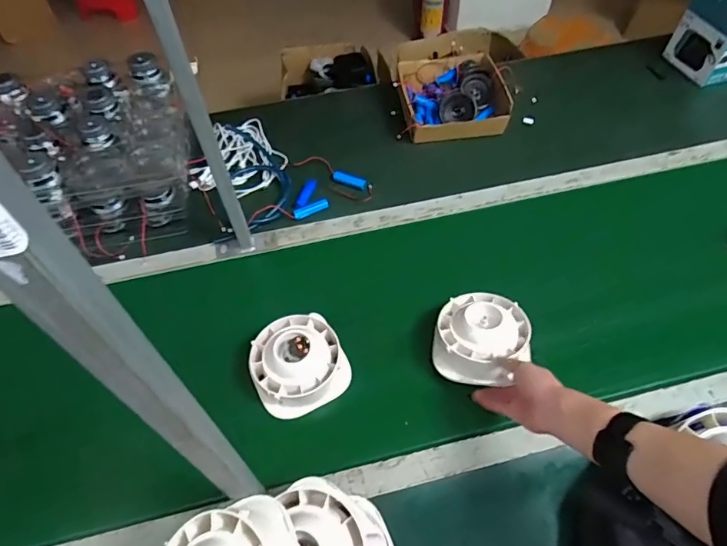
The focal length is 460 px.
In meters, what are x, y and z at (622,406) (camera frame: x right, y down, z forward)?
(0.364, 0.188, 0.653)

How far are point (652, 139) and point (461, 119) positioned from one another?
22.88 inches

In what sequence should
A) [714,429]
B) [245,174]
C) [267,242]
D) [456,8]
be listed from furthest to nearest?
[456,8] → [245,174] → [267,242] → [714,429]

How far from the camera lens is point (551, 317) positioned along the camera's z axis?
98.0 cm

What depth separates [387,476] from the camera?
1.969 ft

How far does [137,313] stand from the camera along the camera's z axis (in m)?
0.753

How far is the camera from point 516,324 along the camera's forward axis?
0.663 m

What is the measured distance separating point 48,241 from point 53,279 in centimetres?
1.6

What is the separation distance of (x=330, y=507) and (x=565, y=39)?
176.8 centimetres

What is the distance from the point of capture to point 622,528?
496 millimetres

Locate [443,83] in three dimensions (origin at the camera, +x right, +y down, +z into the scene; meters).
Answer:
(0.174, -0.412, 1.008)

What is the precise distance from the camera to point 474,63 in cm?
101.3

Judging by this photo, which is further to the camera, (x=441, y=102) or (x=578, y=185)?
(x=441, y=102)

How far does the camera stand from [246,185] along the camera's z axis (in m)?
0.897

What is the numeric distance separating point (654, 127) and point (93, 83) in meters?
1.284

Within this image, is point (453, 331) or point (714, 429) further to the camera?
point (453, 331)

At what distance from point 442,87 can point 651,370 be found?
0.704 metres

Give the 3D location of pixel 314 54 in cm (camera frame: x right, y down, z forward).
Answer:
(-18.4, -82.2, 175.2)

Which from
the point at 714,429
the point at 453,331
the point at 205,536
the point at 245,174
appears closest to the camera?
the point at 205,536

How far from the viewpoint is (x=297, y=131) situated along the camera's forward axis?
3.285 ft

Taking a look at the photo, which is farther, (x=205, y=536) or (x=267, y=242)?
(x=267, y=242)

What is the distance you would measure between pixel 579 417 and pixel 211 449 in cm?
35.8

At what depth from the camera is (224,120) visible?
998 millimetres
